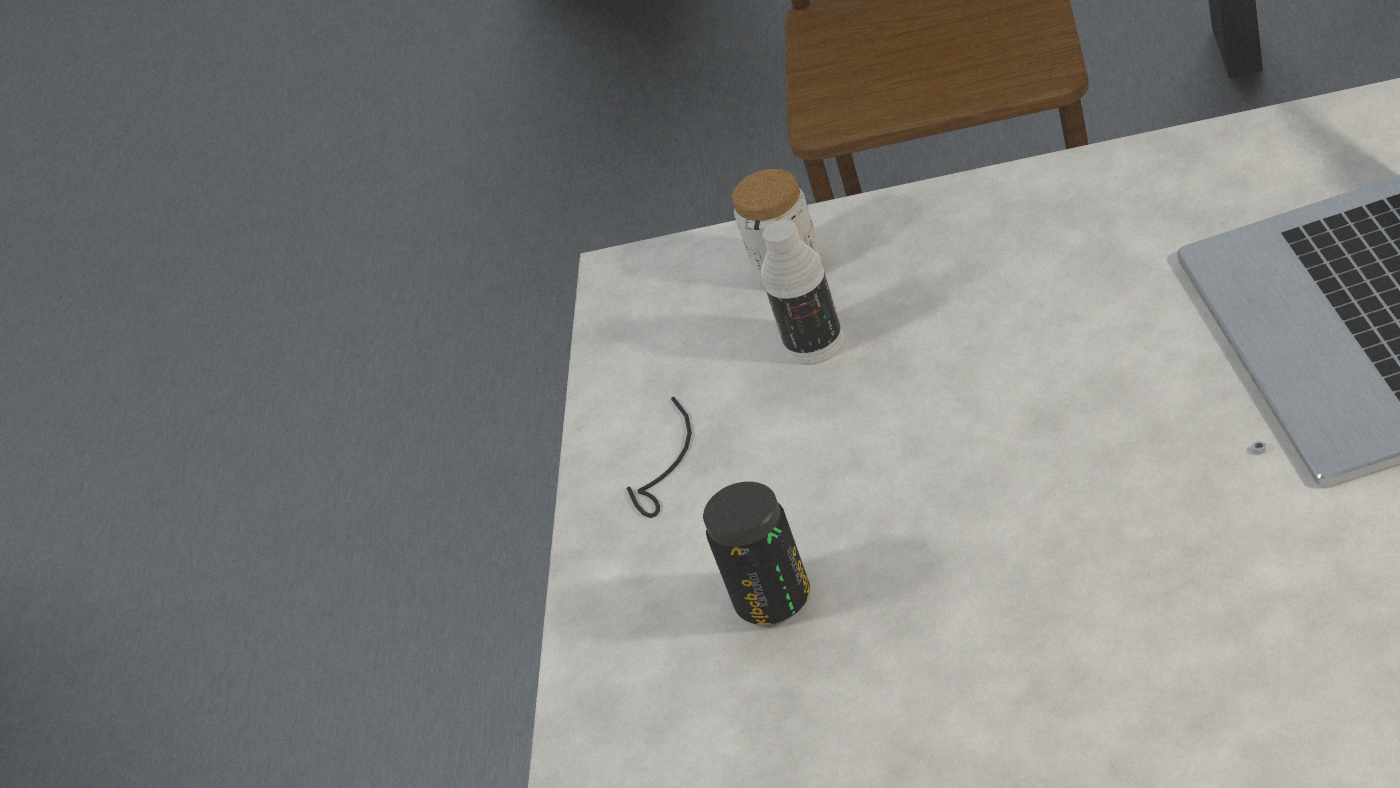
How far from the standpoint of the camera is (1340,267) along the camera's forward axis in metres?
1.69

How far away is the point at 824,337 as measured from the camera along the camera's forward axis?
1.79m

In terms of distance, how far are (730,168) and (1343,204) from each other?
6.800 feet

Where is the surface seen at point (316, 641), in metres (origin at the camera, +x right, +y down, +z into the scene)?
(-0.594, 0.383, 3.102)

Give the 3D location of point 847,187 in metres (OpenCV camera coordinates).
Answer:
(0.252, -0.353, 3.427)

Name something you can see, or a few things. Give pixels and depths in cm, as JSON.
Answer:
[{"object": "jar", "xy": [756, 553], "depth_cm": 152.8}]

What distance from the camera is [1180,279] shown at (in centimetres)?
175.7

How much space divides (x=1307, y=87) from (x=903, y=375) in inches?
77.40

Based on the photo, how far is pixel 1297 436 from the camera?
1.57 metres

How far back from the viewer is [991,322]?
178.3 cm

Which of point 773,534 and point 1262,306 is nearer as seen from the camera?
point 773,534

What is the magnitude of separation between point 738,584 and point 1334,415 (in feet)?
1.60

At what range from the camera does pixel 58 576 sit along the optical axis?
3394 millimetres

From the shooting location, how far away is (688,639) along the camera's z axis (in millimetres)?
1600

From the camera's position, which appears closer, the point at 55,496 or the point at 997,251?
the point at 997,251

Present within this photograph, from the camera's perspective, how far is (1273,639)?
144.4 centimetres

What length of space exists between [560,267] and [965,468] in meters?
2.08

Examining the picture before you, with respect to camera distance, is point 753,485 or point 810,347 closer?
point 753,485
